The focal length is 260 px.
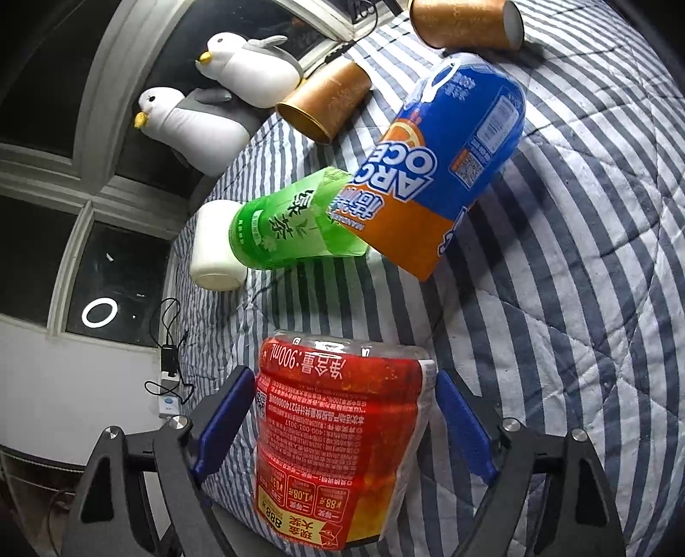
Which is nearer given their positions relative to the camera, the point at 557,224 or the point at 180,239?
the point at 557,224

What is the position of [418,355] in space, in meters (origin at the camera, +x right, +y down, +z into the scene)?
(0.030, 0.024, 0.103)

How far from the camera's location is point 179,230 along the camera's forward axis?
73.4 centimetres

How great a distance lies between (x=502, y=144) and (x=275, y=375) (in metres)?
0.15

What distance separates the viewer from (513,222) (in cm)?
12.0

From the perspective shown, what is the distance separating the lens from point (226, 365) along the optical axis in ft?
1.03

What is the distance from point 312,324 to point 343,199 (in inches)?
4.60

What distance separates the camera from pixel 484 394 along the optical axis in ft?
0.38

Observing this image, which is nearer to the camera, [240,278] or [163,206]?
[240,278]

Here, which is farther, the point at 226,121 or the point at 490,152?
the point at 226,121

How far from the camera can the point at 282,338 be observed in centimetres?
10.4

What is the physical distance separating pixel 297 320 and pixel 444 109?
192 mm

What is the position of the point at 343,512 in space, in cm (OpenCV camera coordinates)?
(0.0, 8.7, 8.1)

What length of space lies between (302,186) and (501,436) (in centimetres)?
17.0

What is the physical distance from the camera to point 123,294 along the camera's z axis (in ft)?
1.92

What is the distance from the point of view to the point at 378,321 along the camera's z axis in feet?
0.56

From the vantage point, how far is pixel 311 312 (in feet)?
0.71

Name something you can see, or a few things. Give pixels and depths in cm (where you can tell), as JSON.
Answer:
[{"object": "red-labelled clear cup", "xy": [338, 438]}, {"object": "blue-orange cup", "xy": [446, 170], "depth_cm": 10.1}, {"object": "green cup", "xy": [290, 227], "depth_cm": 16.4}]
